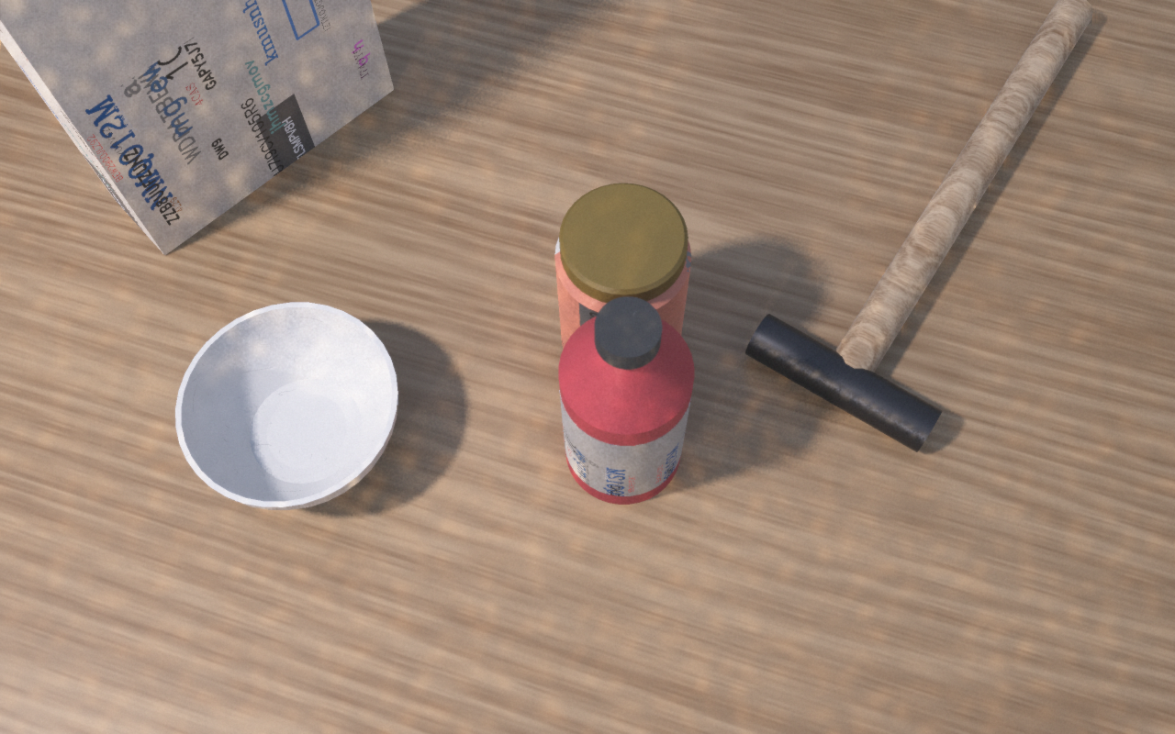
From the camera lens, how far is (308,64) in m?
0.678

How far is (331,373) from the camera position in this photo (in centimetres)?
66.2

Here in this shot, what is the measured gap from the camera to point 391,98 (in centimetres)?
75.2

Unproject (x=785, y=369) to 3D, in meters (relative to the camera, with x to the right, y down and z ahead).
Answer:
(0.112, 0.001, 0.650)

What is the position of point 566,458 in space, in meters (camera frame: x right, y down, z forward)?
(-0.011, 0.051, 0.638)

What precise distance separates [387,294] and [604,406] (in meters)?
0.215

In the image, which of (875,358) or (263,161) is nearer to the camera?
(875,358)

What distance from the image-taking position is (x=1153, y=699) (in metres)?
0.590

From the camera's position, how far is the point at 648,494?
24.76 inches

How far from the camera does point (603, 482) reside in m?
0.607

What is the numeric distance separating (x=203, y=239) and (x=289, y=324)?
109 millimetres

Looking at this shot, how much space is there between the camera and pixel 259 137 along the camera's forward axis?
692 mm

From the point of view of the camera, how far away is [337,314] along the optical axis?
2.077 ft

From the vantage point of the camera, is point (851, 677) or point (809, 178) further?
point (809, 178)

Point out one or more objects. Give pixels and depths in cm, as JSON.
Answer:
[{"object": "bottle", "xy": [625, 401], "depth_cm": 52.7}, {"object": "bowl", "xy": [287, 406], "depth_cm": 65.9}]

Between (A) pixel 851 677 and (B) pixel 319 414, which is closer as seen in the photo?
(A) pixel 851 677

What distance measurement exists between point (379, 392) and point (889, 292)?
0.295m

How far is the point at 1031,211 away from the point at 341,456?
441mm
